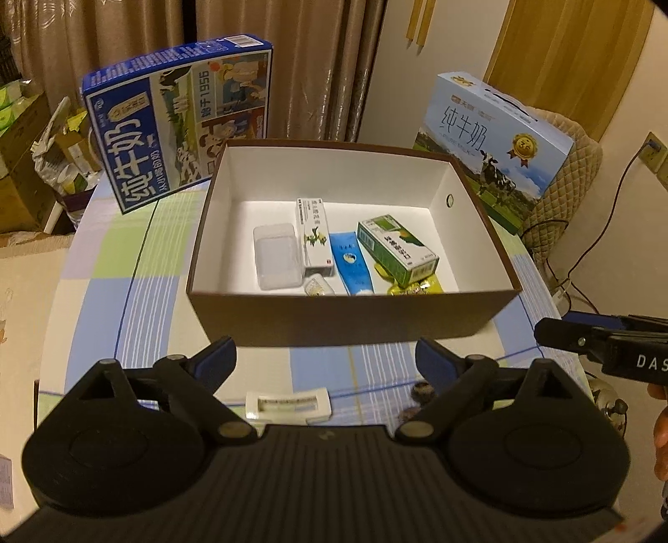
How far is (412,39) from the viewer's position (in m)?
0.778

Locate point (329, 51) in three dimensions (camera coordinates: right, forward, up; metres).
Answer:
(0.010, 1.084, 0.897)

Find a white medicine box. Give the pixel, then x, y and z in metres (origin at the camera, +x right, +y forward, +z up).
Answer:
(313, 231), at (-0.018, 0.422, 0.046)

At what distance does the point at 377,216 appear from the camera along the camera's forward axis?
1.619ft

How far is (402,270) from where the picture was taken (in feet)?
1.235

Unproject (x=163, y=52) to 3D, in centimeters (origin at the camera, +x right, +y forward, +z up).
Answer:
(-23.7, 32.9, 31.0)

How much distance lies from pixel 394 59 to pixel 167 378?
1211mm

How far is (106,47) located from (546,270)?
2.008m

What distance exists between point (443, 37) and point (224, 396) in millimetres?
907

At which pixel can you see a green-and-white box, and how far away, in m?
(396,248), 0.398 m

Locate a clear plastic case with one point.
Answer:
[278,254]

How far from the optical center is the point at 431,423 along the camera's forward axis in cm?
6.2

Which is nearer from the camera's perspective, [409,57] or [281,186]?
[281,186]

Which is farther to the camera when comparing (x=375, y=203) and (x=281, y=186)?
(x=375, y=203)

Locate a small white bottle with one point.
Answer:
(318, 287)

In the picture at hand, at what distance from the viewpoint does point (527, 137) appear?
40.3cm

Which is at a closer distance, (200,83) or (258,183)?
(200,83)

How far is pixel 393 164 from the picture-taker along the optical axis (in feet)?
1.446

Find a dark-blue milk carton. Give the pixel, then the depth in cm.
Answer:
(179, 121), 37.9 cm

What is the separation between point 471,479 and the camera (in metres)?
0.042

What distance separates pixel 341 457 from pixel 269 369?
0.974 ft

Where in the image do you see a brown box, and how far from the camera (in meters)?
(351, 321), 0.300 meters

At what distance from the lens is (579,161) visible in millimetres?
607
